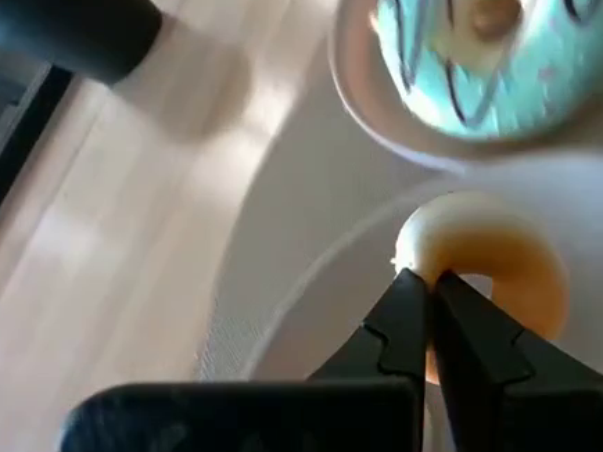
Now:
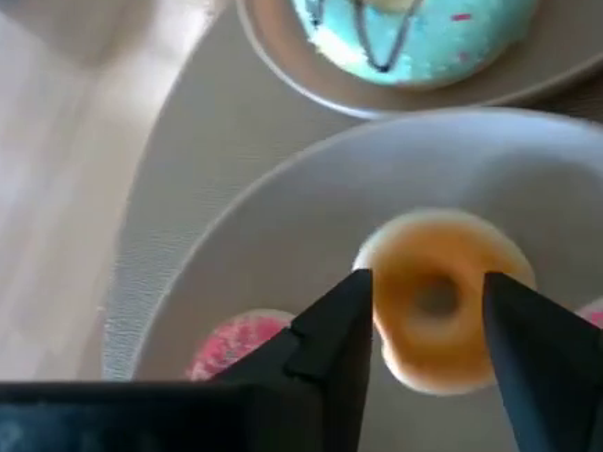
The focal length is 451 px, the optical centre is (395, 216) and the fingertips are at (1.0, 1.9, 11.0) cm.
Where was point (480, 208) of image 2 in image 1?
[569, 255]
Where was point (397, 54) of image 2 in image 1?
[485, 110]
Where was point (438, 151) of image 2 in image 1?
[529, 198]
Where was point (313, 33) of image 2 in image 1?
[405, 94]
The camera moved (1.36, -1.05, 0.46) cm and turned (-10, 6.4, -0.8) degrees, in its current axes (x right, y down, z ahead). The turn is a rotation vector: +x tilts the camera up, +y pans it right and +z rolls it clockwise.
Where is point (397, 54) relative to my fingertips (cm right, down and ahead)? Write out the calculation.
Same point in image 1: (485, 110)
Lens distortion: small
Corrected for the turn = (485, 110) rotated by (10, -6.4, 0.8) degrees = (439, 26)
Parallax in x = 439 - 397 = 42 px
Pixels from centre = 439 - 395 = 44 px
Depth = (focal length * move right - pixels from centre * move ahead) / parallax = (451 * 1.36 - 44 * 0.46) / 42 = (613.36 - 20.24) / 42 = 593.12 / 42 = 14.1 cm
Right of the camera = (x - centre x) * depth / focal length = (397 - 395) * 14.1 / 451 = 0.1 cm
Down from the camera = (y - centre y) * depth / focal length = (54 - 216) * 14.1 / 451 = -5.1 cm
Offset = (right, down, depth) - fingertips = (0.1, -5.1, 14.1) - (1.0, 1.9, 11.0) = (-0.9, -7.0, 3.1) cm
Would closing now pinch that exact spot? no
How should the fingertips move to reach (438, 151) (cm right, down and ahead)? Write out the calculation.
Same point in image 1: (529, 198)
Lens distortion: small
Corrected for the turn = (529, 198) rotated by (10, -6.4, 0.8) degrees = (479, 121)
Parallax in x = 479 - 438 = 41 px
Pixels from centre = 479 - 395 = 84 px
Depth = (focal length * move right - pixels from centre * move ahead) / parallax = (451 * 1.36 - 84 * 0.46) / 41 = (613.36 - 38.64) / 41 = 574.72 / 41 = 14.0 cm
Right of the camera = (x - centre x) * depth / focal length = (438 - 395) * 14.0 / 451 = 1.3 cm
Down from the camera = (y - centre y) * depth / focal length = (151 - 216) * 14.0 / 451 = -2.0 cm
Offset = (right, down, depth) - fingertips = (1.3, -2.0, 14.0) - (1.0, 1.9, 11.0) = (0.3, -3.9, 3.0) cm
Would closing now pinch that exact spot? no
